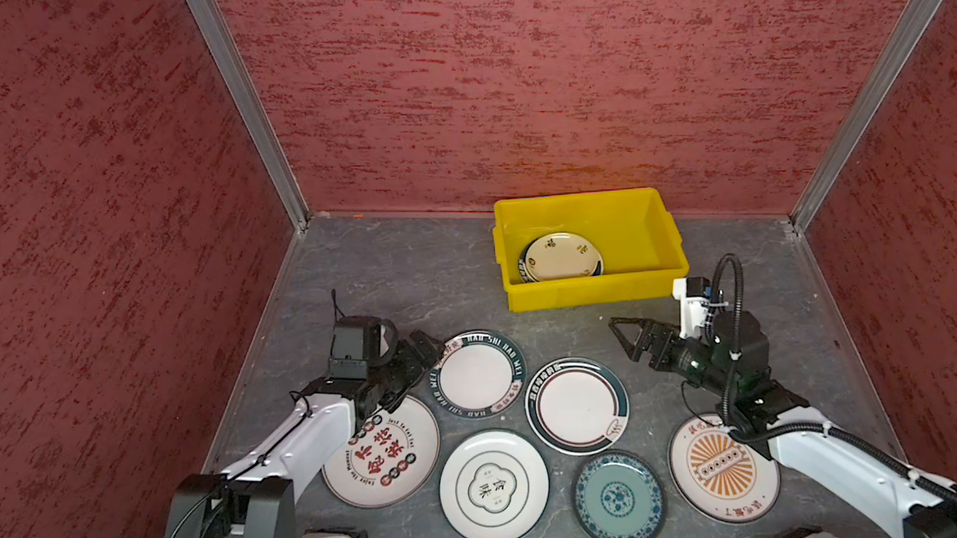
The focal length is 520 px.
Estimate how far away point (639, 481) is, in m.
0.857
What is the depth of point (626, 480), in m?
0.857
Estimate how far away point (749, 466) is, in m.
0.870
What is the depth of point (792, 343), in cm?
103.0
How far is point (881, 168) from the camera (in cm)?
101.9
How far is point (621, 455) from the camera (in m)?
0.872
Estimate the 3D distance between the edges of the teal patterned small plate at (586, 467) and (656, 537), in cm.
14.2
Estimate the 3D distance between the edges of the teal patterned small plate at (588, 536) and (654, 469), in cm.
15.0
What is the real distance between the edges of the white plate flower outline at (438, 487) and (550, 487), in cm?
17.8
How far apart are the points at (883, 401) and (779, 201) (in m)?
0.493
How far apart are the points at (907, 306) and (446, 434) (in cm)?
85.3
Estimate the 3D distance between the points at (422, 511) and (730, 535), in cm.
47.9
